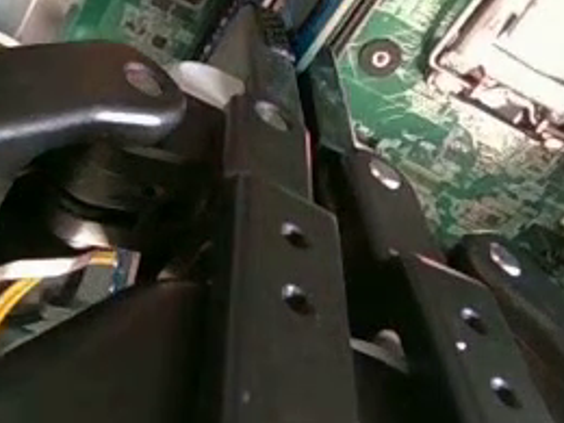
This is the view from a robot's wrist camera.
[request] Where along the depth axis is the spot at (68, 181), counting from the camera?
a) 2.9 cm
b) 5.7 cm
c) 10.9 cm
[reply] c
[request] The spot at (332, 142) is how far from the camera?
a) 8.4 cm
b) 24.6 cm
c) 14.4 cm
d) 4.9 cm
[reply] c
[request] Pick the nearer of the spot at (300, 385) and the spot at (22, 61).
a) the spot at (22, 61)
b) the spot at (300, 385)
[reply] b
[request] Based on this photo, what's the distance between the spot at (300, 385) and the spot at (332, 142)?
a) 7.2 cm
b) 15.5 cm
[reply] a
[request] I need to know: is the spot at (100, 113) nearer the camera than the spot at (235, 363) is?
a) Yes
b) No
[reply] b
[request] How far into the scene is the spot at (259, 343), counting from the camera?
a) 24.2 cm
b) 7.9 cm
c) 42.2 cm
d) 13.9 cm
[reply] b
